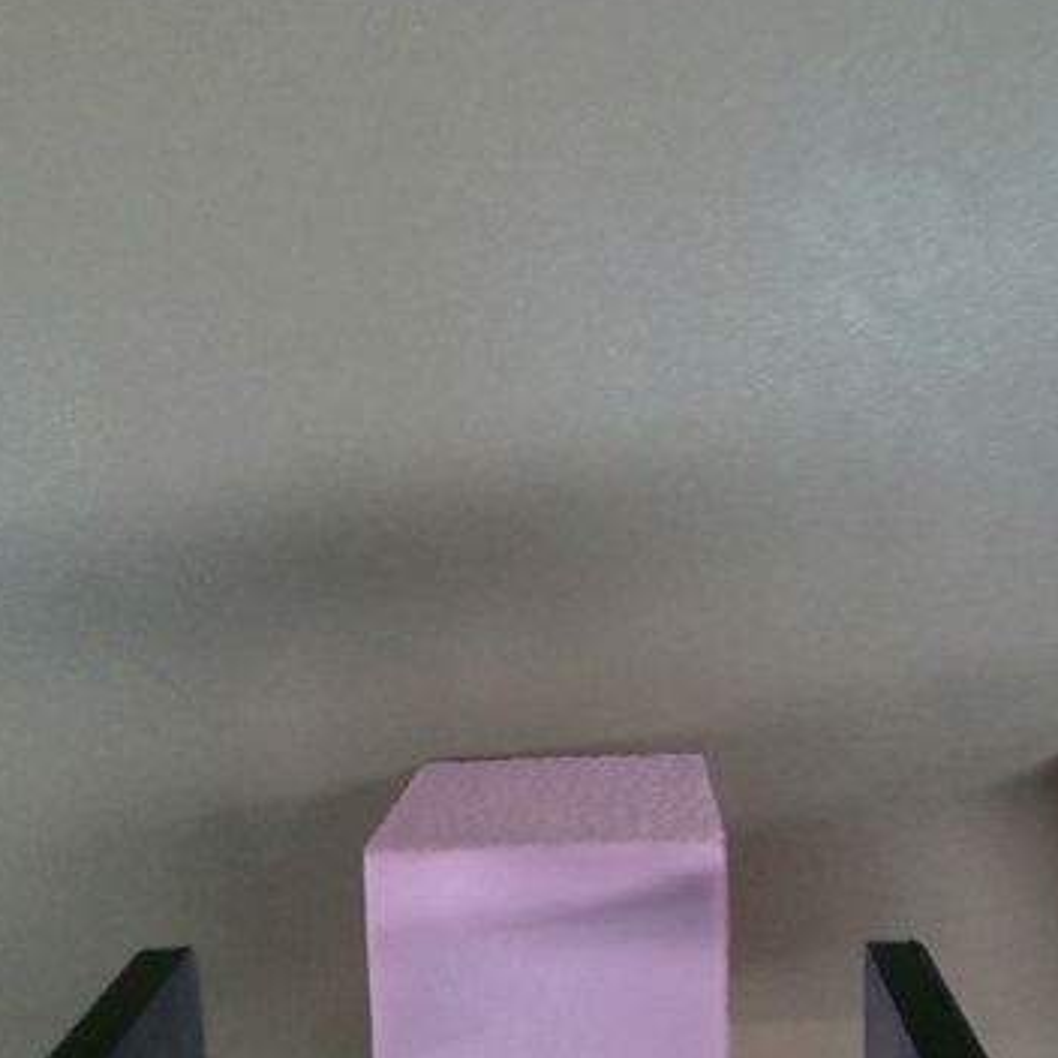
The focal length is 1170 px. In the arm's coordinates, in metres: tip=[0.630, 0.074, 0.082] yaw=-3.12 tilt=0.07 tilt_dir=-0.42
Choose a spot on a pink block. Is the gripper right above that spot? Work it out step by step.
Pink block: at (545, 975)
Where the gripper would land: (553, 889)
Gap right in the image ≈ -0.002 m
Gap up in the image ≈ -0.015 m
Image right, in the arm's axes = (cos(yaw), sin(yaw)) = (cos(-3.12), sin(-3.12)) = (-1.000, -0.022)
Image up, in the arm's axes = (-sin(yaw), cos(yaw)) = (0.022, -1.000)
Move = gap right * image right + gap up * image up = -0.002 * (-1.000, -0.022) + (-0.015) * (0.022, -1.000) = (0.002, 0.015) m
Target = tip + move = (0.630, 0.074) + (0.002, 0.015) = (0.632, 0.089) m
Distance to move = sqrt(0.002^2 + 0.015^2) = 0.015 m
Lined up (within 0.02 m)? 0.015 < 0.02, so yes
